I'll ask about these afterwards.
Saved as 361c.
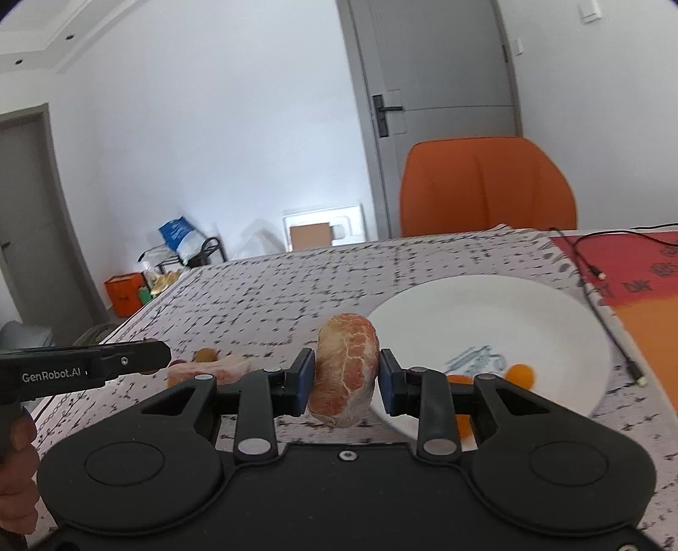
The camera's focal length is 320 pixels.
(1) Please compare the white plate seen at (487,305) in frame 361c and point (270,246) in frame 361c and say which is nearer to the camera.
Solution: the white plate seen at (487,305) in frame 361c
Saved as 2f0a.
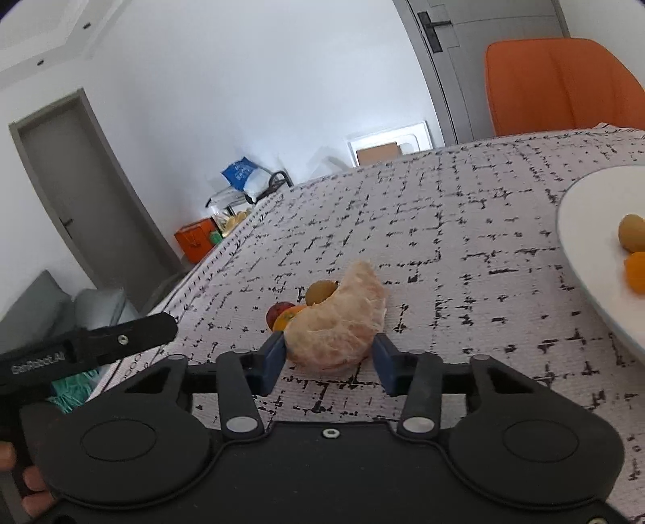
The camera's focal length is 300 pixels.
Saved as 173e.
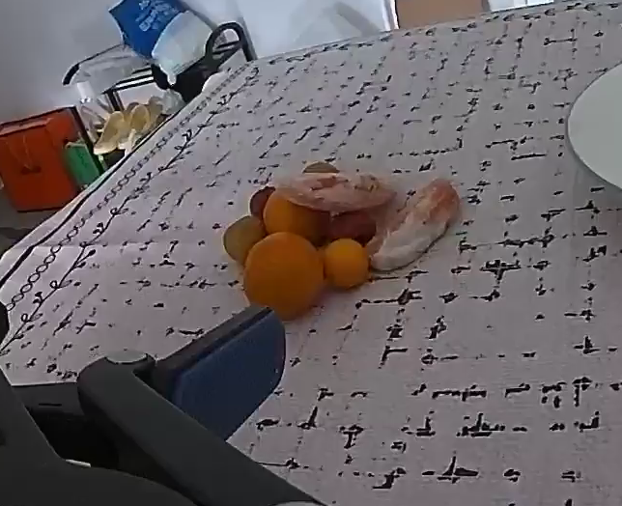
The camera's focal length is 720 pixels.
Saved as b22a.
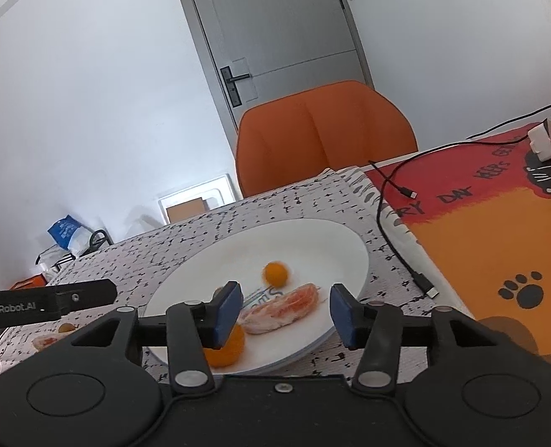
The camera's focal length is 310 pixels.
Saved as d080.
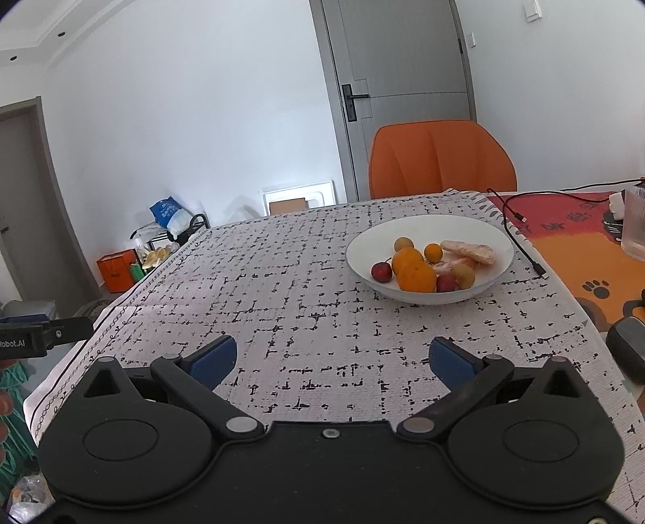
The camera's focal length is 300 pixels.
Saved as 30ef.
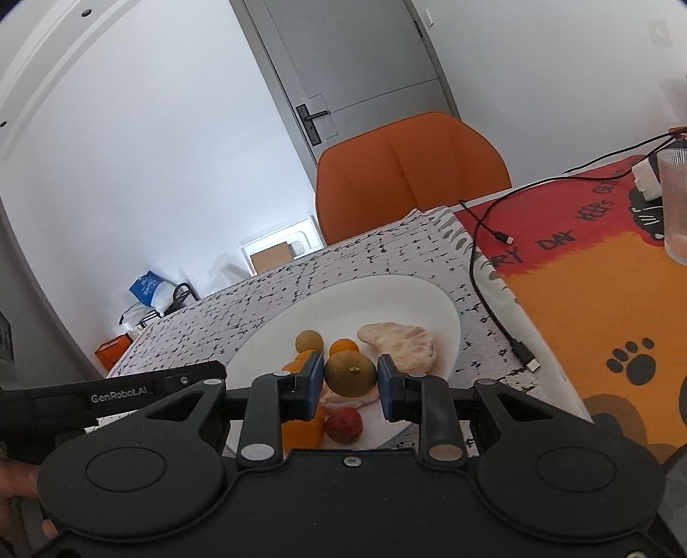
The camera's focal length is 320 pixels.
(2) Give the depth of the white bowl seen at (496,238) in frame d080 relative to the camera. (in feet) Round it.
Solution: 1 ft
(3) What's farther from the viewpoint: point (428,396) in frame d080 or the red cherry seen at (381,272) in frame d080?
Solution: the red cherry seen at (381,272) in frame d080
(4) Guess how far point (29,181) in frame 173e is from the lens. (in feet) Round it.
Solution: 9 ft
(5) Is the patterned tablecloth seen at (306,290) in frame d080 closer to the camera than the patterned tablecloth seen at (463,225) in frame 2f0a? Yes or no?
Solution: no
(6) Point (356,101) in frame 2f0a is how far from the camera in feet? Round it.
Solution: 5 ft
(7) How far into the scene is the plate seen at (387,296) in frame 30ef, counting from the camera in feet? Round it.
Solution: 1 ft
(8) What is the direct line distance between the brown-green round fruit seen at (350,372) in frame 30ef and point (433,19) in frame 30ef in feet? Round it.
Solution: 6 ft
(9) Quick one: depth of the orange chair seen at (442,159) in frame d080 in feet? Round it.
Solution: 3 ft
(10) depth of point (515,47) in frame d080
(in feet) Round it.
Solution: 3 ft
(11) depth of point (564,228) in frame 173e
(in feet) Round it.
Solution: 1 ft
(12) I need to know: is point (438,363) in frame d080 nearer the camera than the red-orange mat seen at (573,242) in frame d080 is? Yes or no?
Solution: yes
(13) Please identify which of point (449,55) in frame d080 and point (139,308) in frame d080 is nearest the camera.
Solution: point (139,308) in frame d080
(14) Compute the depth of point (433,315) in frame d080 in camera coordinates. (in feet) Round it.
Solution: 1 ft
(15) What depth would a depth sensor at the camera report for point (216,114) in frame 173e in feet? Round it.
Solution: 2 ft
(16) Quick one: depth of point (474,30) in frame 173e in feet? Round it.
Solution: 2 ft
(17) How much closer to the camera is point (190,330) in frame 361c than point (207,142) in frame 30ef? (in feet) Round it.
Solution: 4 ft
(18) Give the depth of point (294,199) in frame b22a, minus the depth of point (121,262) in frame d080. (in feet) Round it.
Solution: -5 ft
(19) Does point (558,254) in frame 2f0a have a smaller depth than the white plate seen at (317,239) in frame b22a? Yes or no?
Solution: yes
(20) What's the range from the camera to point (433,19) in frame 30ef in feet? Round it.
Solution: 4 ft
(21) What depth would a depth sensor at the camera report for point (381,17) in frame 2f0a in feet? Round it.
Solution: 4 ft
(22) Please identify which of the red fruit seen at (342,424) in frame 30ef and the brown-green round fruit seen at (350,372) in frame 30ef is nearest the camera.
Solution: the brown-green round fruit
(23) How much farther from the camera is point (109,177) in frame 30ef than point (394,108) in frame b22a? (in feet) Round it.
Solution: 3 ft
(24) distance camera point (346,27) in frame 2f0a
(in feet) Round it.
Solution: 4 ft
